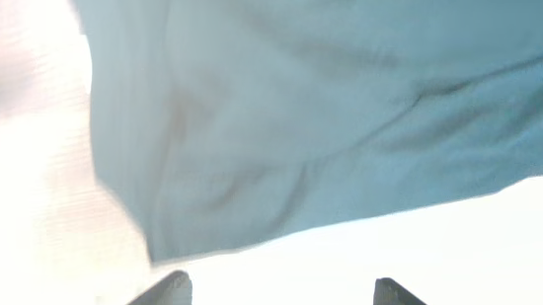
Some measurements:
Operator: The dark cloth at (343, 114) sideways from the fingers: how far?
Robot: About 1.7 in right, I think.
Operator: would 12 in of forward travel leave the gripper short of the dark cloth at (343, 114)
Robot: no
